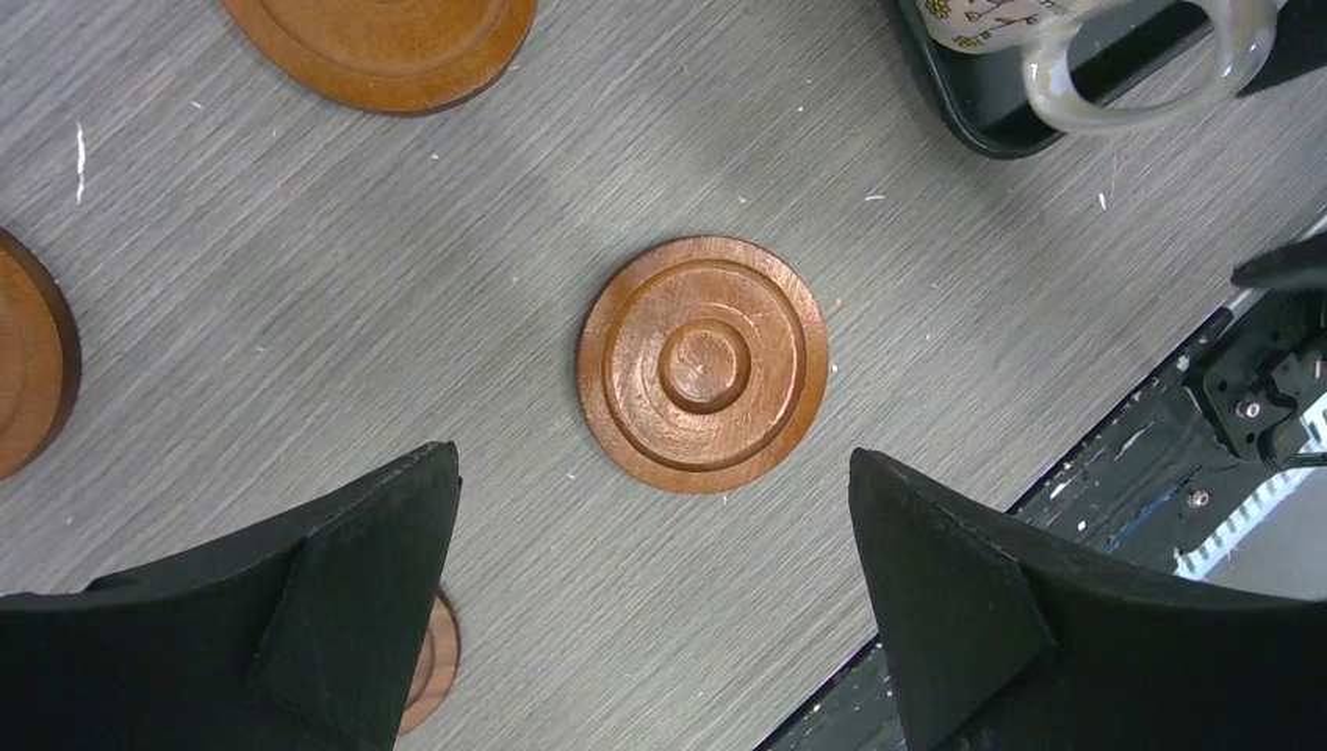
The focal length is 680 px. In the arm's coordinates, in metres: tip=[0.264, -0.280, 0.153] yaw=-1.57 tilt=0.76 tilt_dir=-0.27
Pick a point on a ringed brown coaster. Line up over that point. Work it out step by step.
Ringed brown coaster: pixel (703, 359)
Spot straight below the gripper: (577, 378)
Gap right in the image ≈ 0.053 m
Gap up in the image ≈ 0.006 m
Image right, in the arm's axes = (cos(yaw), sin(yaw)) = (cos(-1.57), sin(-1.57)) = (0.001, -1.000)
Image up, in the arm's axes = (-sin(yaw), cos(yaw)) = (1.000, 0.001)
Move = gap right * image right + gap up * image up = 0.053 * (0.001, -1.000) + 0.006 * (1.000, 0.001) = (0.006, -0.053) m
New position = tip + move = (0.264, -0.280) + (0.006, -0.053) = (0.270, -0.333) m
Distance to move = sqrt(0.006^2 + (-0.053)^2) = 0.053 m
Lined up already (within 0.02 m)? 0.053 >= 0.02, so no
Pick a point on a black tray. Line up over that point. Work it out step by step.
Black tray: pixel (1130, 39)
Spot straight below the gripper: (577, 378)
Gap right in the image ≈ 0.256 m
Gap up in the image ≈ 0.150 m
Image right, in the arm's axes = (cos(yaw), sin(yaw)) = (cos(-1.57), sin(-1.57)) = (0.001, -1.000)
Image up, in the arm's axes = (-sin(yaw), cos(yaw)) = (1.000, 0.001)
Move = gap right * image right + gap up * image up = 0.256 * (0.001, -1.000) + 0.150 * (1.000, 0.001) = (0.150, -0.256) m
New position = tip + move = (0.264, -0.280) + (0.150, -0.256) = (0.414, -0.536) m
Distance to move = sqrt(0.150^2 + (-0.256)^2) = 0.297 m
Lined up already (within 0.02 m)? 0.297 >= 0.02, so no
